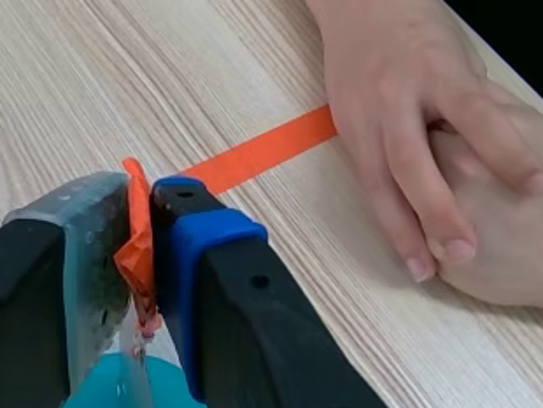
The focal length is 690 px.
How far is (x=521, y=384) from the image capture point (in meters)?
0.338

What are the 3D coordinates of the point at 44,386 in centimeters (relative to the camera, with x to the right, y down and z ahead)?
(-3.3, 2.7, 9.8)

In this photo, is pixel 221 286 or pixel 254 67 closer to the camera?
pixel 221 286

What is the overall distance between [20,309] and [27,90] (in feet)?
0.944

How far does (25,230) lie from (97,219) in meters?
0.016

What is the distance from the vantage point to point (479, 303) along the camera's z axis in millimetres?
354

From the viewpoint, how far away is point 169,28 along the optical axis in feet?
1.284

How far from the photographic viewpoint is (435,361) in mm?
332

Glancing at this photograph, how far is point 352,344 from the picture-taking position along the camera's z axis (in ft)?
1.066

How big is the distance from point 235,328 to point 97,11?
33.9 centimetres

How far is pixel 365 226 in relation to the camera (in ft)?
1.179

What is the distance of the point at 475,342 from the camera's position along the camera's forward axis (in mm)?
342

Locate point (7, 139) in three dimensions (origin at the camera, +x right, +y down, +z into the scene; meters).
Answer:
(-0.131, -0.032, 0.329)

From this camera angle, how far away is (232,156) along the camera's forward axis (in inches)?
14.12

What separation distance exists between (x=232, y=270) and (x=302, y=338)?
0.018 metres

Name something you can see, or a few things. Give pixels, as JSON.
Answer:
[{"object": "orange-red tag", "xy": [139, 251]}]

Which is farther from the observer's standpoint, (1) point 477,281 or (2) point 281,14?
(2) point 281,14

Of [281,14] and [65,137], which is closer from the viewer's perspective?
[65,137]
